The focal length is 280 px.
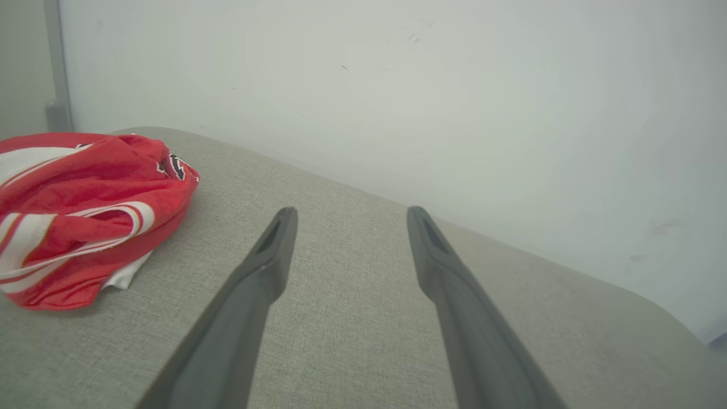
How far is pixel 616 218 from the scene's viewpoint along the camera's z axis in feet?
2.119

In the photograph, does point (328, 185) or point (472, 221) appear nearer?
point (328, 185)

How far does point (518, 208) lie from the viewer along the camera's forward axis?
2.152 ft

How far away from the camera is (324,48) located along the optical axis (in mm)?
543

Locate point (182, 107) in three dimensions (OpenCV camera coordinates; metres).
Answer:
(-0.411, -0.197, 0.624)

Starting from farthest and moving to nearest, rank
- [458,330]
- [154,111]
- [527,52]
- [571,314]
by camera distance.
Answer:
[154,111] → [527,52] → [571,314] → [458,330]

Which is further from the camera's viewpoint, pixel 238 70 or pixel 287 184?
pixel 238 70

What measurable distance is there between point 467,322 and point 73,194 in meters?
0.285

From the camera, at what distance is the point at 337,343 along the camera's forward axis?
0.230 meters

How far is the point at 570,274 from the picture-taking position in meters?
0.485

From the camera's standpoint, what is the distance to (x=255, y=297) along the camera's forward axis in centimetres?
7.3

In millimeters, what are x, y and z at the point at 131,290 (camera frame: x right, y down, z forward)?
(-179, 75, 208)

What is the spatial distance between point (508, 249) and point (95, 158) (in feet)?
1.803

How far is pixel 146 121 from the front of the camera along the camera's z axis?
25.50 inches

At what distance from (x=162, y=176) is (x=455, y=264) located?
0.275m

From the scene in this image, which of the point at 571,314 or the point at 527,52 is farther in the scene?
the point at 527,52

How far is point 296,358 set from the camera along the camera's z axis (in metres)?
0.210

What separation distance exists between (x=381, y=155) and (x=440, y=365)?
1.492 feet

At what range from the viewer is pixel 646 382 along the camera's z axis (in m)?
0.312

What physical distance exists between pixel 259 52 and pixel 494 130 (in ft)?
1.673

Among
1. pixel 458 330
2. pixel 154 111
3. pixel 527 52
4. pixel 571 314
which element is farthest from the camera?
pixel 154 111

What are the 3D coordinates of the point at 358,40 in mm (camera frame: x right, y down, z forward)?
(-10, -296, 531)

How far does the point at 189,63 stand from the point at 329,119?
317 millimetres
